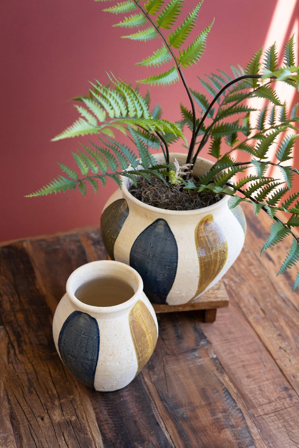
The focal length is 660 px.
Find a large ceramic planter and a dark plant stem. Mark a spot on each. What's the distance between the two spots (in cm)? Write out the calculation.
Large ceramic planter: at (173, 242), depth ≈ 113.9 cm
Dark plant stem: at (211, 106), depth ≈ 114.1 cm
Gap across the image ≈ 24.3 cm
Depth gap = 114.1 - 113.9 = 0.2 cm
Total distance = √(gap across the image² + depth gap²) = √(24.3² + 0.2²) = 24.3 cm
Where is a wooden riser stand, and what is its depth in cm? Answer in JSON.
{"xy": [200, 303], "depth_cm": 125.8}
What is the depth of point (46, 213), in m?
1.655
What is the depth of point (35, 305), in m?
1.292
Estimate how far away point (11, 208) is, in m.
1.597
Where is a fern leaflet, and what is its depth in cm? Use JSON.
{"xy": [194, 49], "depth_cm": 106.1}
